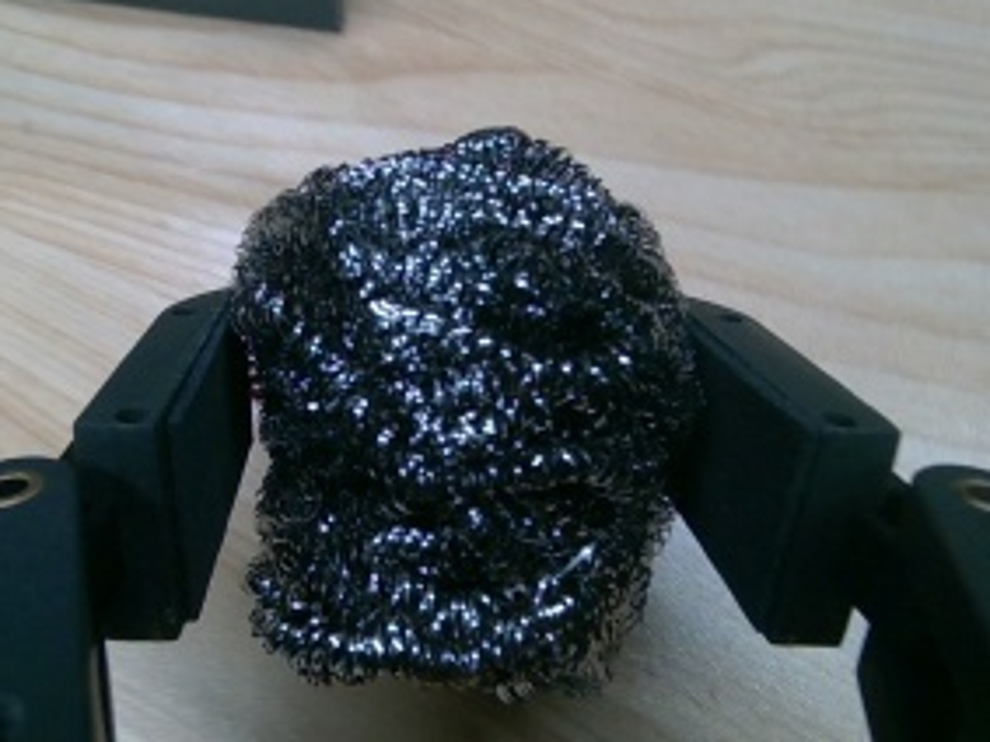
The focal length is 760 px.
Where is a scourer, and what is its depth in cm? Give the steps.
Position in the image: (456, 295)
Edge pixels: (455, 143), (484, 688)
Size in pixels = sqrt((484 - 455)**2 + (688 - 143)**2) = 546 px
Actual size ~ 5.2 cm
Depth = focal length * actual size / size in pixels = 760 * 5.2 / 546 = 7.2 cm
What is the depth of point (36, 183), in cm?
16.1
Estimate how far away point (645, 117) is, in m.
0.159
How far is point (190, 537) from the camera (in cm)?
7.2
